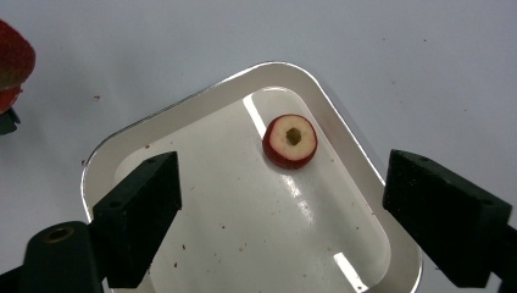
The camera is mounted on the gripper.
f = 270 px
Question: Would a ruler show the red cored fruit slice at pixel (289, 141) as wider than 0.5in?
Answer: Yes

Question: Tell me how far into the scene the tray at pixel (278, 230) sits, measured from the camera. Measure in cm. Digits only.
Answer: 15.1

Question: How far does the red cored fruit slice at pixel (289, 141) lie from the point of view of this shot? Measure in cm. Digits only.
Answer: 14.7

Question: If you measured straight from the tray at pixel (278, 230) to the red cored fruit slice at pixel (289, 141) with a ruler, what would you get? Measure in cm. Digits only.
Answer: 5.1

